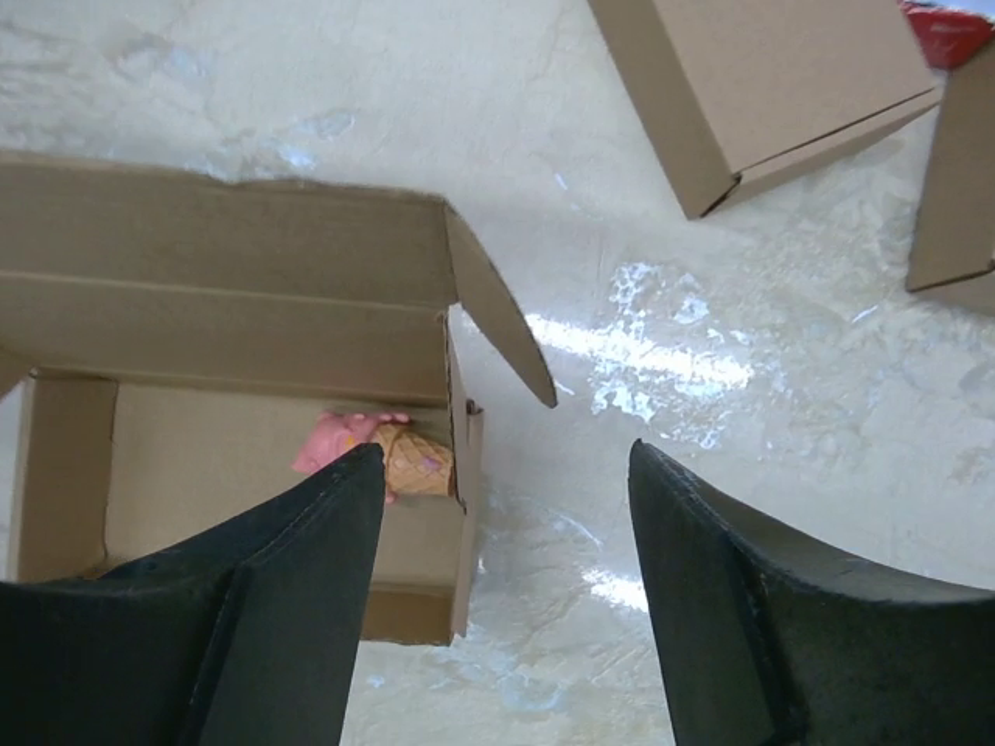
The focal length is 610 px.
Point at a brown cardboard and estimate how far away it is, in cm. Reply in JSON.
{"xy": [952, 264], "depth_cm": 26.3}
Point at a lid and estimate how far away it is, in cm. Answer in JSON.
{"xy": [140, 271], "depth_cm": 14.8}
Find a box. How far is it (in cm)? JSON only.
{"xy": [754, 92], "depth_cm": 24.4}
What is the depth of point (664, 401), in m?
0.293
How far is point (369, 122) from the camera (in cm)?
29.6
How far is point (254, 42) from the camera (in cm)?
29.7
